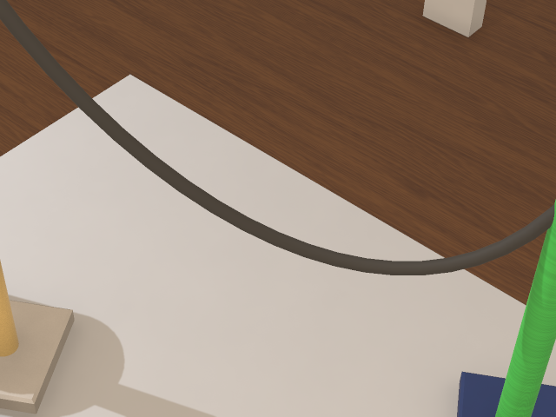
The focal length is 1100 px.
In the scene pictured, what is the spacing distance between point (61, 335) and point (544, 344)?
318mm

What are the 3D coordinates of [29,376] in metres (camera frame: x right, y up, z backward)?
(-0.160, -0.109, -0.711)

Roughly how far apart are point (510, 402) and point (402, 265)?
0.124 metres

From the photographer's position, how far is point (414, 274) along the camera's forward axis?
0.606 meters

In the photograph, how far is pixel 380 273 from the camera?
0.611 meters

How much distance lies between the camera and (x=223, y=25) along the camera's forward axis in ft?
7.235

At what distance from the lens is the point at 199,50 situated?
2.143 meters

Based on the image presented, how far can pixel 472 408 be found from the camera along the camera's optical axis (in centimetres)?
70.2

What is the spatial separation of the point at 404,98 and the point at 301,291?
130.9cm

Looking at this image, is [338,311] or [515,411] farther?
[338,311]

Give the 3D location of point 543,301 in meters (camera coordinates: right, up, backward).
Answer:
(0.143, -0.050, -0.595)

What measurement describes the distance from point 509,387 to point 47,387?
0.297 meters

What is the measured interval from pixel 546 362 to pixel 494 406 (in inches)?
3.14

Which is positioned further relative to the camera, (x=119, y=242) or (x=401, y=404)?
(x=119, y=242)

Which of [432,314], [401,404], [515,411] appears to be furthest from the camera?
[432,314]

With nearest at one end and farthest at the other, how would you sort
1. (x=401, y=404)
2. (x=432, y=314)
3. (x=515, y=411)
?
(x=515, y=411) → (x=401, y=404) → (x=432, y=314)

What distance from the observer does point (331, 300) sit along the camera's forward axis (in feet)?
2.572

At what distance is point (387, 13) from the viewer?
2.249 m

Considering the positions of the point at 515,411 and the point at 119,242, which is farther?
the point at 119,242

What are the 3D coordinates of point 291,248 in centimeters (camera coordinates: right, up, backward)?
(0.7, -2.2, -61.0)

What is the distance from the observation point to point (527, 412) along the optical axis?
2.184ft

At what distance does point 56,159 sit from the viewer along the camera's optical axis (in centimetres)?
88.3

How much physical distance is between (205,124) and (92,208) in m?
0.130
